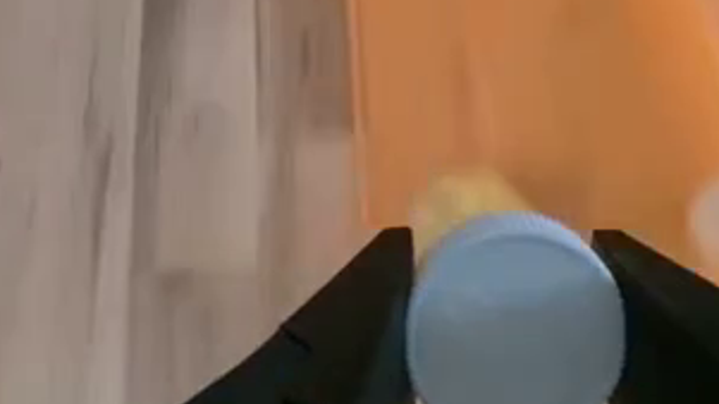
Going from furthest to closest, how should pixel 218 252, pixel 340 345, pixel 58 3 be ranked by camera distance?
pixel 58 3
pixel 218 252
pixel 340 345

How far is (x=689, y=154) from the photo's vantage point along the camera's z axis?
31.4 centimetres

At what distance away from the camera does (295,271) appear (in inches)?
11.17

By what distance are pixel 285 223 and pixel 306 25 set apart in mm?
88

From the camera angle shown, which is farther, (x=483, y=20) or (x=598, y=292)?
(x=483, y=20)

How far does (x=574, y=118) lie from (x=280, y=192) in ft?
0.408

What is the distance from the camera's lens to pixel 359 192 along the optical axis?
29.6cm

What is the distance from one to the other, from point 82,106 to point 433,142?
0.133 metres

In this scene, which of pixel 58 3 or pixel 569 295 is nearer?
pixel 569 295

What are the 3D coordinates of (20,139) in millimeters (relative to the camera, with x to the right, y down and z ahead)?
(-122, -23, 293)

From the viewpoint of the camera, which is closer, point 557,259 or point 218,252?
point 557,259

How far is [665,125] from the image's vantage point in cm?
31.8

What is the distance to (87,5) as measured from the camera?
316 millimetres

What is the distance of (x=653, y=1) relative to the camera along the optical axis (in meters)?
0.343

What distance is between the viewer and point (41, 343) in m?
0.268

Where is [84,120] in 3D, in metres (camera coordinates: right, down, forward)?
(-0.101, -0.031, 0.298)

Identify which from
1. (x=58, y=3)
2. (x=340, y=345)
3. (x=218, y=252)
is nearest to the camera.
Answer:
(x=340, y=345)

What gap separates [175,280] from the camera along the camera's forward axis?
0.916 feet

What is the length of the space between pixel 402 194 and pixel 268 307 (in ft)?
0.211

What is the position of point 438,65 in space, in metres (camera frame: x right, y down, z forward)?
(0.034, -0.057, 0.320)

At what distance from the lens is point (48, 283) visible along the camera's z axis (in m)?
0.276

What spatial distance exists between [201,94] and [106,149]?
4.0 cm

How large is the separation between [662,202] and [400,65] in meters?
0.121
